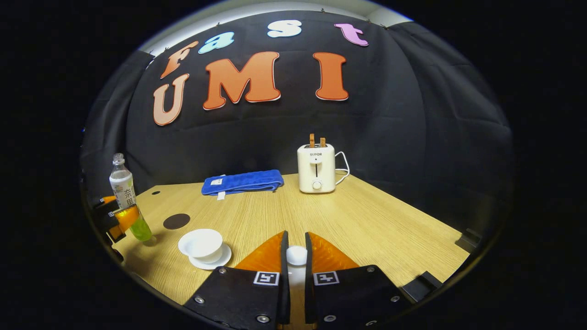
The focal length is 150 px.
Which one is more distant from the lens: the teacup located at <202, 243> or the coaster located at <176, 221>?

The coaster

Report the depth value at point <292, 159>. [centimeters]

70.8 centimeters

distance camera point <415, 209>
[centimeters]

27.2 centimeters

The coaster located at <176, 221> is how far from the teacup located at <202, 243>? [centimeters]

23.0 centimeters

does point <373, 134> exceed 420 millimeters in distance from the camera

Yes

